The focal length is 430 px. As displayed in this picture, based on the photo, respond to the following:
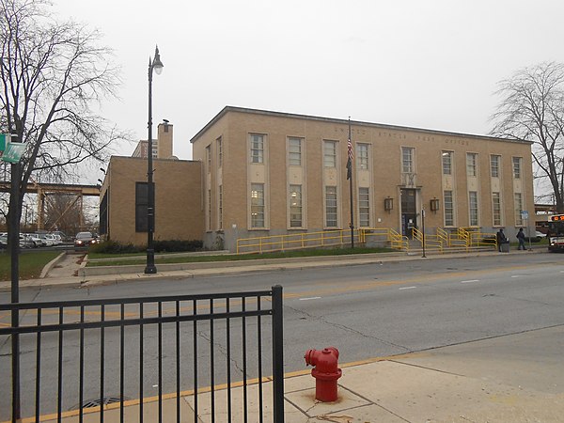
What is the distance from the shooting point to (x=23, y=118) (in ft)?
82.1

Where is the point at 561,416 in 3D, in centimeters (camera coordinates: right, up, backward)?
(251, -184, -389)

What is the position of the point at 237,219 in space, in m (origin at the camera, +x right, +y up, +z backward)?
(-2.82, -0.51, -27.47)

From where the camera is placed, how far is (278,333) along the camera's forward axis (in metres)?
3.27

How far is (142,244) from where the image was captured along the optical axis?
101 feet

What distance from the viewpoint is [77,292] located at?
1408 cm

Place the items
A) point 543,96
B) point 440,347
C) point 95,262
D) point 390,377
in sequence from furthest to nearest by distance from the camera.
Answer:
point 543,96
point 95,262
point 440,347
point 390,377

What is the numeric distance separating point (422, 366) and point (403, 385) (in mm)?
929

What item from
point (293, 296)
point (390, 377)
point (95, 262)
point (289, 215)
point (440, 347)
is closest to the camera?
point (390, 377)

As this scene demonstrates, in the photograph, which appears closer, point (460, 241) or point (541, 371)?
point (541, 371)

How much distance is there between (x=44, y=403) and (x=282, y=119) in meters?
26.1

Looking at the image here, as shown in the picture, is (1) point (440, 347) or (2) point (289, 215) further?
(2) point (289, 215)

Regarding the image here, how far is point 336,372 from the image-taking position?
4.29 meters

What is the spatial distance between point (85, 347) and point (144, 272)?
12.1 meters

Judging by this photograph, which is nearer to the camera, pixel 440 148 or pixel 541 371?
pixel 541 371

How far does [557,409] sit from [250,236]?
2409 cm

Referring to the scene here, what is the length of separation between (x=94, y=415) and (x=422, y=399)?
3217 millimetres

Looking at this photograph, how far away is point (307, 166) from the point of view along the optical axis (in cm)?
2983

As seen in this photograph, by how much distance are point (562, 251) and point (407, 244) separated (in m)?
12.2

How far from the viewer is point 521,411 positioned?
13.3 ft

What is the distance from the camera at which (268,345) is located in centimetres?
686

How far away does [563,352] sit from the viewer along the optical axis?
623 centimetres

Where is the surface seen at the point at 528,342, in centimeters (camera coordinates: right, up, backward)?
(393, -209, -692)
